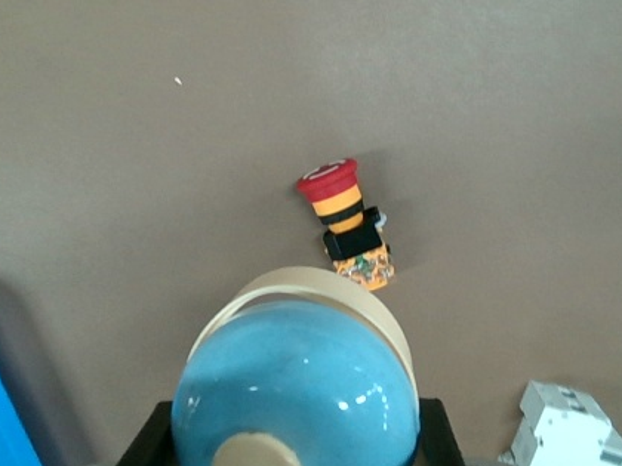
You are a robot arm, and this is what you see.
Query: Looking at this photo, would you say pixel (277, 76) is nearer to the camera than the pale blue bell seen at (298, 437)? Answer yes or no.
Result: no
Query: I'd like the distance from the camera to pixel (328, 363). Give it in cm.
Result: approximately 12.4 centimeters
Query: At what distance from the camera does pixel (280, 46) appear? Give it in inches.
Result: approximately 13.5 inches
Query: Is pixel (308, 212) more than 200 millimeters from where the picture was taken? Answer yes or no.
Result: yes
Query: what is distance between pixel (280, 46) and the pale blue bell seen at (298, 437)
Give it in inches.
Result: approximately 10.6 inches
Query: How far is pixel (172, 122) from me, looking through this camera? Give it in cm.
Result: approximately 35.8 centimeters
